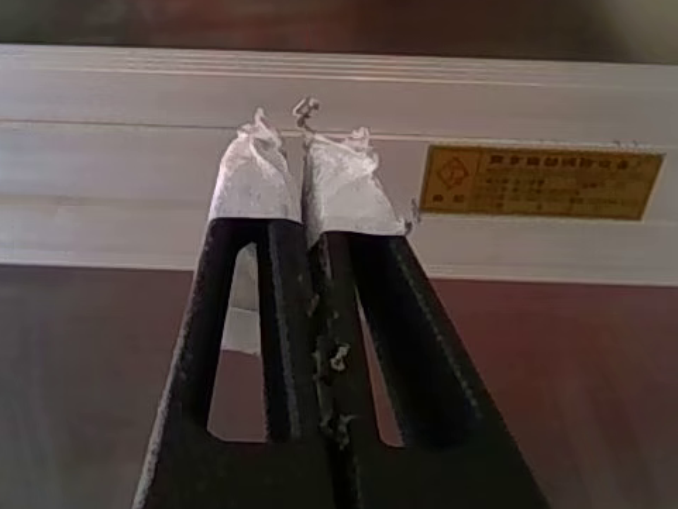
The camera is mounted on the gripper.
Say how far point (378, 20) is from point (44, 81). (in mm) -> 127 millimeters
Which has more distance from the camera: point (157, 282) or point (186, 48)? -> point (157, 282)
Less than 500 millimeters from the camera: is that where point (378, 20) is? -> yes
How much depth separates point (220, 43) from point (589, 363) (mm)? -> 100 millimeters
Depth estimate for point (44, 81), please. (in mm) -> 331 millimeters
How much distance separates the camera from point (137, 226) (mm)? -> 371 millimeters
